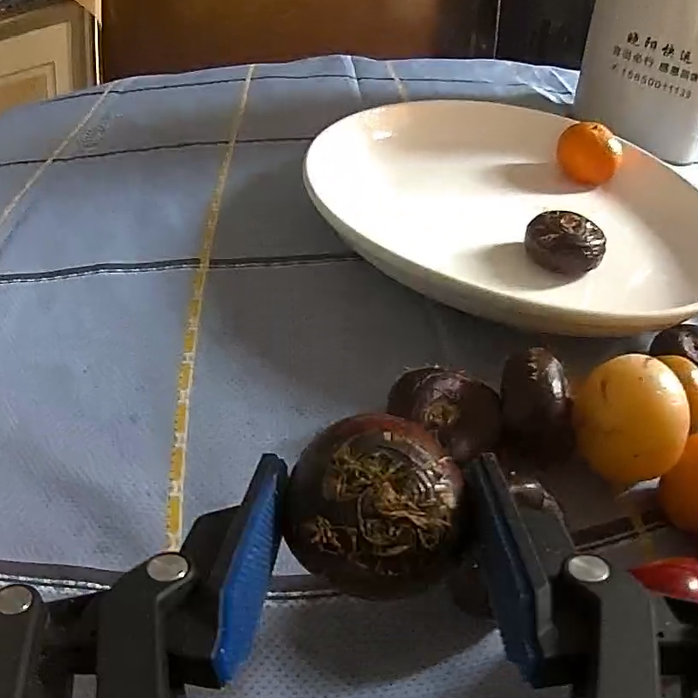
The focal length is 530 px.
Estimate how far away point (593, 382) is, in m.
0.164
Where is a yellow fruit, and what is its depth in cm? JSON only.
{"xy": [633, 415], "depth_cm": 14.9}
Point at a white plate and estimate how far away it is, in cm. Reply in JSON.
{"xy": [433, 186], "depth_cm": 31.9}
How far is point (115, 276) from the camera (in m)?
0.248
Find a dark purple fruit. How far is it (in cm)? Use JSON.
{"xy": [376, 519], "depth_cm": 9.8}
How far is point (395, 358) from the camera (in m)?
0.218
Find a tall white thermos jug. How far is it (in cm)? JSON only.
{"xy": [662, 16], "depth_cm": 34.3}
